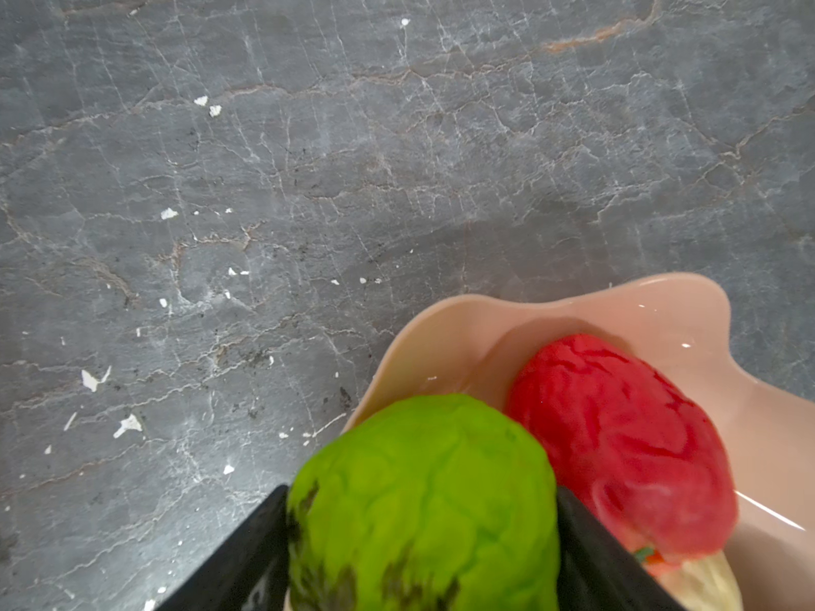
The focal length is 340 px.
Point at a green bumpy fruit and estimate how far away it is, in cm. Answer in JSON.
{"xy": [423, 505], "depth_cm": 6.6}
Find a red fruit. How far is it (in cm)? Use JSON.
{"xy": [634, 446], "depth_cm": 9.3}
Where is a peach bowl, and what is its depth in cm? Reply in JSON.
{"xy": [810, 465], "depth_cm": 13.8}
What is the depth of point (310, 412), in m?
0.164
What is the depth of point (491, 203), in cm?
18.6
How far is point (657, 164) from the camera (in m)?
0.204
